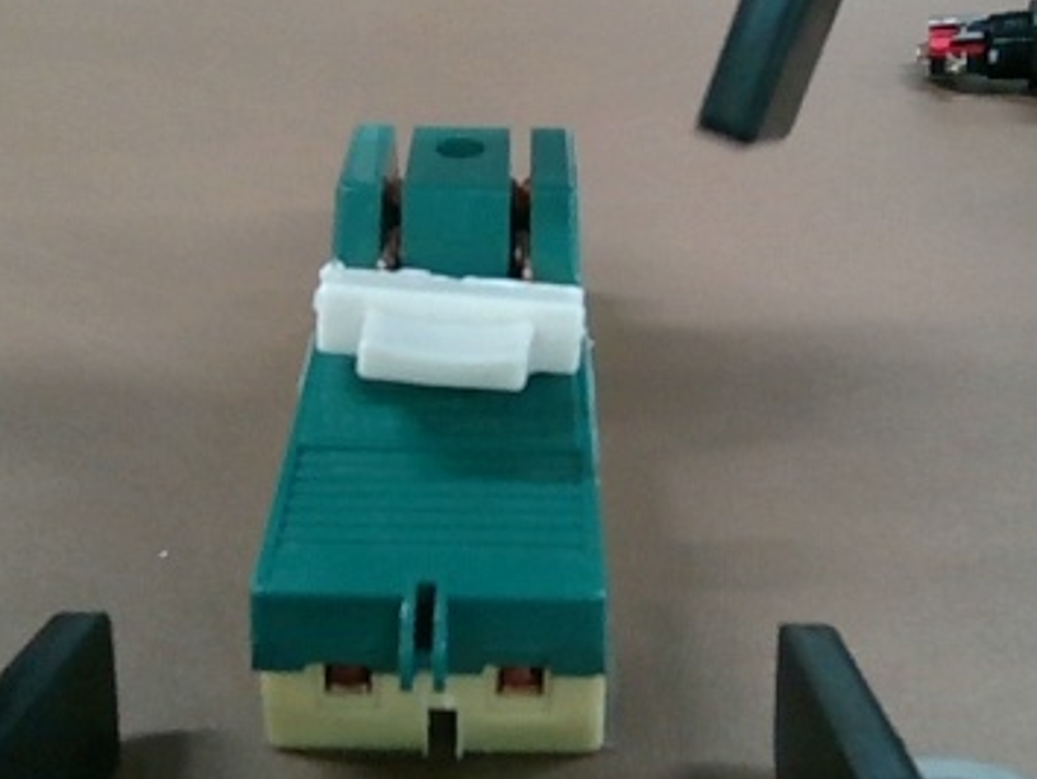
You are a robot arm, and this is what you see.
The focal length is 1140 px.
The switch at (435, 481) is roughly 43 mm across.
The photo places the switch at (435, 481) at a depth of 151 mm.
